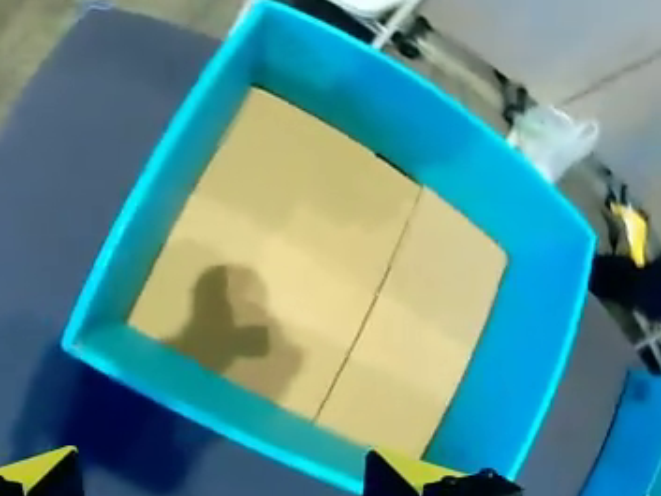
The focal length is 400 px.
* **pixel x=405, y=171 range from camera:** 43.2 centimeters
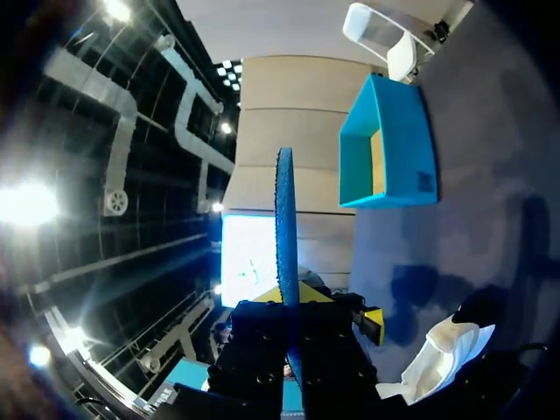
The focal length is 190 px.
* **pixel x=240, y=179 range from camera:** 215.5 centimeters
